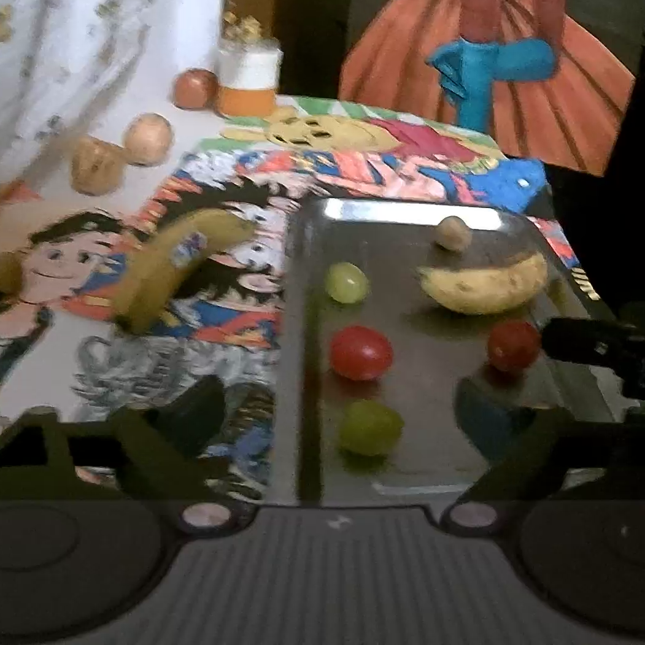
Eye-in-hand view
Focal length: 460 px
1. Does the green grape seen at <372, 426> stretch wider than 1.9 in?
no
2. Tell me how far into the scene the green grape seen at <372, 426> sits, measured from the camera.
18.4 cm
